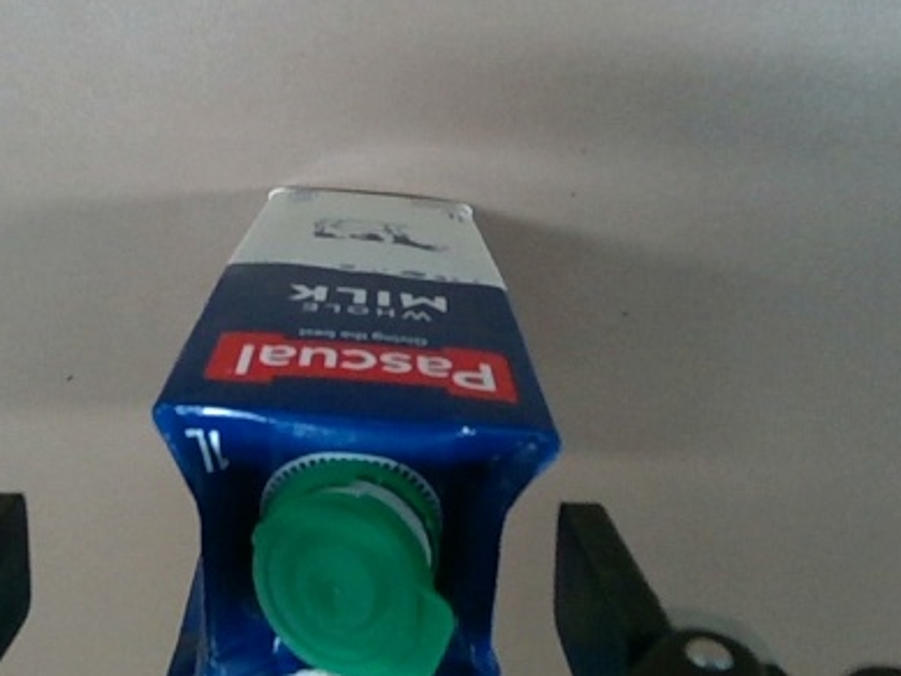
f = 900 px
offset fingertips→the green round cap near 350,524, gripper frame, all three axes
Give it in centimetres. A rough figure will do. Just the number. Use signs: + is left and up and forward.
-1, +2, -3

